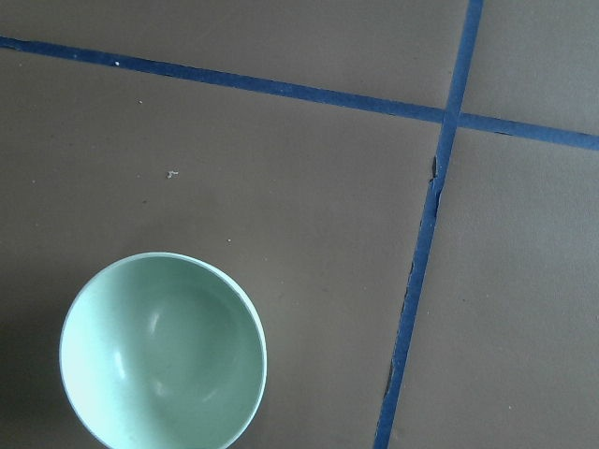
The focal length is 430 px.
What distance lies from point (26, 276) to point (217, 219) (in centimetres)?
15.9

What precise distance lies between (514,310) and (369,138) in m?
0.156

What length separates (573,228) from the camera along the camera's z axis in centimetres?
29.4

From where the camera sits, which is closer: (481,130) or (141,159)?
(481,130)

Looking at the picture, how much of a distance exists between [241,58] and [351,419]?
274 millimetres

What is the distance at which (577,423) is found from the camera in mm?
296

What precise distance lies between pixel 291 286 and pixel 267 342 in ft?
0.150

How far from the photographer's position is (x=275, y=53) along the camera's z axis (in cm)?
31.3

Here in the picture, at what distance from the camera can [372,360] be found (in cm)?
30.9

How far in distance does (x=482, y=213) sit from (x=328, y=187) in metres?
0.108

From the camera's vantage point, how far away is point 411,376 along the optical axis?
1.006 ft

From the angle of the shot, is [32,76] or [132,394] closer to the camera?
[132,394]

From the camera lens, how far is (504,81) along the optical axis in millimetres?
297

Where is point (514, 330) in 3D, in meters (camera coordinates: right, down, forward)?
(0.148, 0.075, 0.299)

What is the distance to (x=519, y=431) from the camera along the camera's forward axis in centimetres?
30.0

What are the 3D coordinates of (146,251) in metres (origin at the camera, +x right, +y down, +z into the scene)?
(-0.116, 0.021, 0.327)

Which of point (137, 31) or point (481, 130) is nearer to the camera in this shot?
point (481, 130)

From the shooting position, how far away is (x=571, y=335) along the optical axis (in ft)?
0.969

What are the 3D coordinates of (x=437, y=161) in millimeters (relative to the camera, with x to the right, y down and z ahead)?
(96, -43, 303)

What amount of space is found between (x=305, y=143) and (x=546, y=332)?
212mm

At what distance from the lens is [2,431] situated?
13.34 inches
